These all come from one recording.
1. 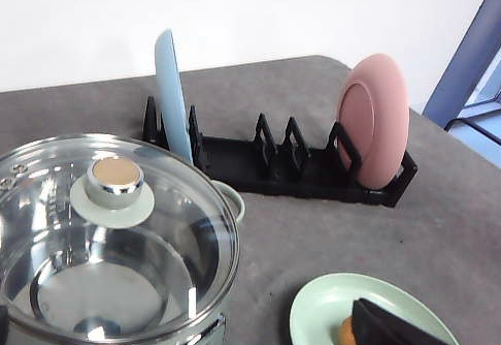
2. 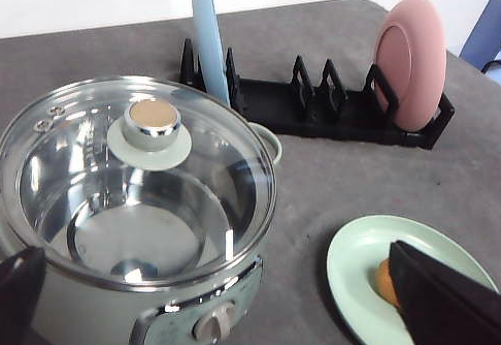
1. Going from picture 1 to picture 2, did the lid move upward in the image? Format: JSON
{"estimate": "yes"}
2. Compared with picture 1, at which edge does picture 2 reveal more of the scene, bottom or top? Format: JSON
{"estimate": "bottom"}
